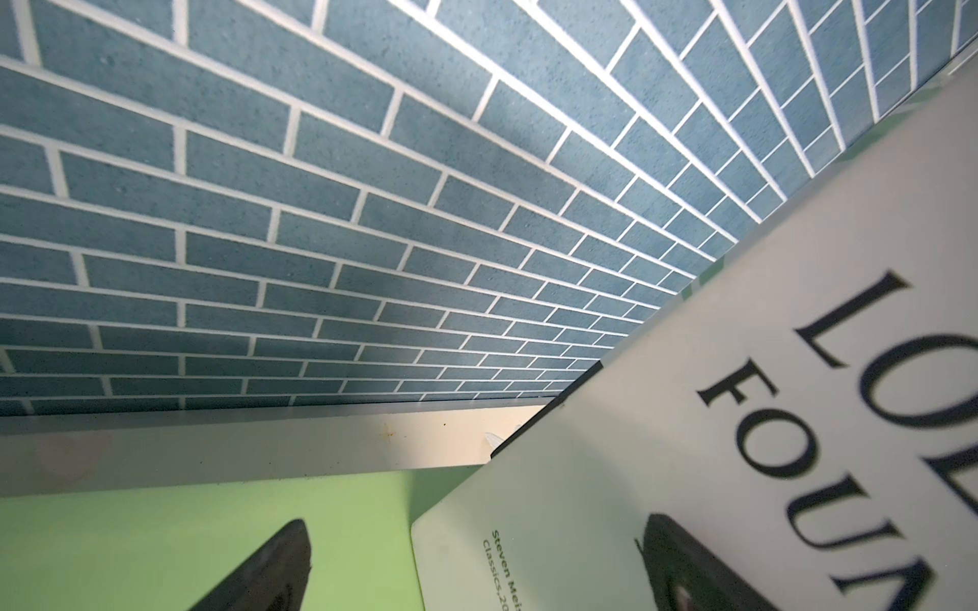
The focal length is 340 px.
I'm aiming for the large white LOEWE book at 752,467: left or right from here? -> I'm going with right.
